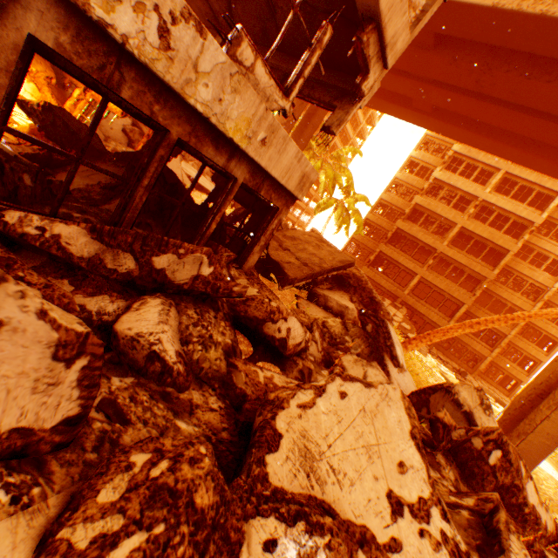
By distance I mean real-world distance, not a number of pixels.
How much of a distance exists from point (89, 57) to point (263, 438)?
3649 mm

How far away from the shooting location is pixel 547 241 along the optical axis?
1103 inches

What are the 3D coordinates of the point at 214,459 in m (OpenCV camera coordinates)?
(-0.47, 1.32, 2.03)

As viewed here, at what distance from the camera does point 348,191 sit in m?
24.6

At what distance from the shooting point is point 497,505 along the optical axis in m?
2.46

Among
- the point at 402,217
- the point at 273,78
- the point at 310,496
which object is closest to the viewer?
the point at 310,496

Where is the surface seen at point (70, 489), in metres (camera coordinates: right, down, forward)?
(-1.39, 1.40, 1.86)

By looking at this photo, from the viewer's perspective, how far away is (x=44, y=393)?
1.82 metres

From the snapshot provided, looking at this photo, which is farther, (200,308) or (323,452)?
(200,308)

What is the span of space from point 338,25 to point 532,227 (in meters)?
28.7

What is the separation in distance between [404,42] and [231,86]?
4154 mm

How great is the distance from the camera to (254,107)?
384 cm

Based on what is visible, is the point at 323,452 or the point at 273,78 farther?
the point at 273,78

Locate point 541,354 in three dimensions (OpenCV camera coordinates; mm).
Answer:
(29237, 8388, 31031)

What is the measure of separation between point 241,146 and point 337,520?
14.2 ft

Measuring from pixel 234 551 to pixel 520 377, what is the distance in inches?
1647

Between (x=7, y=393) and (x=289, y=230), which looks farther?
(x=289, y=230)

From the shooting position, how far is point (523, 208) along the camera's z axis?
2502 centimetres

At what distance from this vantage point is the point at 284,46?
6879 mm

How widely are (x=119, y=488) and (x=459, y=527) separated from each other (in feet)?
9.16

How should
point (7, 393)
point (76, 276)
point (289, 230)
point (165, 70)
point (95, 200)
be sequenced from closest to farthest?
point (7, 393), point (165, 70), point (76, 276), point (95, 200), point (289, 230)

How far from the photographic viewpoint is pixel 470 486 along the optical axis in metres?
3.40

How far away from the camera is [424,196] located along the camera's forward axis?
2906 centimetres
